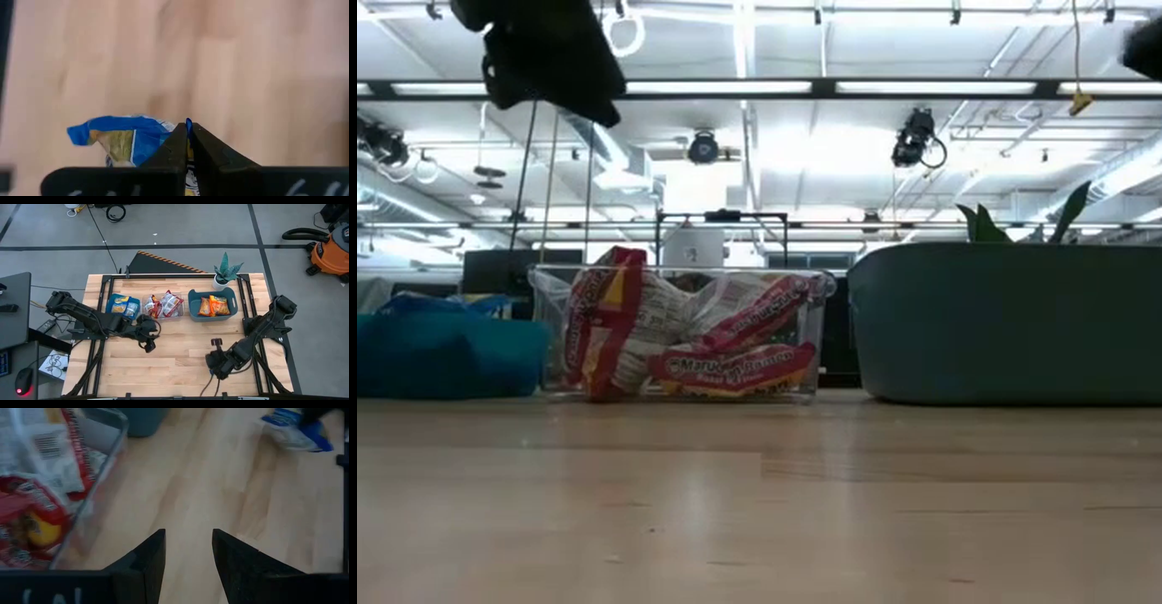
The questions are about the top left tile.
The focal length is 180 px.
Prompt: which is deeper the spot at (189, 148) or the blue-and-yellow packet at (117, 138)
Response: The blue-and-yellow packet at (117, 138)

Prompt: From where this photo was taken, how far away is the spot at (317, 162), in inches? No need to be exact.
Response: 9 in

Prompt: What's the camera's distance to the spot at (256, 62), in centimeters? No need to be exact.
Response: 21 cm

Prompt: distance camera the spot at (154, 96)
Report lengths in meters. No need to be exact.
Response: 0.20 m

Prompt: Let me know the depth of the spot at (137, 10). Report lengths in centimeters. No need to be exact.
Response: 19 cm

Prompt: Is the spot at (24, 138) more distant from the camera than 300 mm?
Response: No

